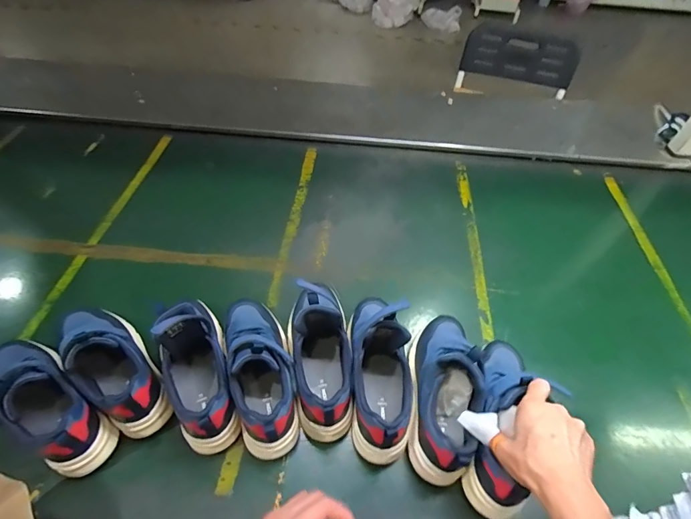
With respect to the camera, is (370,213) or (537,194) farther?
(537,194)

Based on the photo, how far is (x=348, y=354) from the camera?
486mm

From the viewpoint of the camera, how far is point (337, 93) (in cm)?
101.2

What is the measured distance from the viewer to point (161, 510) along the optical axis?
17.27 inches

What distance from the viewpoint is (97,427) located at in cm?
44.4

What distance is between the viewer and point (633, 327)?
644 millimetres

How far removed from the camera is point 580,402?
0.586 m

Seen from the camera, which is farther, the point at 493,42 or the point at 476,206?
the point at 493,42

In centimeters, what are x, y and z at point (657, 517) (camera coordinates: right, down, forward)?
(31.5, 26.0, 38.0)

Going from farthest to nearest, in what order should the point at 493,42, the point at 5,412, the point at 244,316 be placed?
1. the point at 493,42
2. the point at 244,316
3. the point at 5,412

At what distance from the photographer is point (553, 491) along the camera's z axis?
323mm

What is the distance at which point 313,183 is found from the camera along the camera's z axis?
812 millimetres

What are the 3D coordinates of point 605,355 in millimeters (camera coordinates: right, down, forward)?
(430, 159, 625)

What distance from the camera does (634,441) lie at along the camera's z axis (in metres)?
0.530

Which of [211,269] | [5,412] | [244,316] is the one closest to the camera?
[5,412]

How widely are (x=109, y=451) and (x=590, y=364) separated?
27.84 inches

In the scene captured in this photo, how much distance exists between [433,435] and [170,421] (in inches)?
13.34

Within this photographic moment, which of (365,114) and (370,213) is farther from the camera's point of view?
(365,114)

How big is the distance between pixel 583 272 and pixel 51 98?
1.409 metres

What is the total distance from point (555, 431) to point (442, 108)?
874 mm

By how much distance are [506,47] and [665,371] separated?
3.802 ft

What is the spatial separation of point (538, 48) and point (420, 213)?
0.964m

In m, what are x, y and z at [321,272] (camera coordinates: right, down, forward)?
(-0.042, 0.023, 0.657)
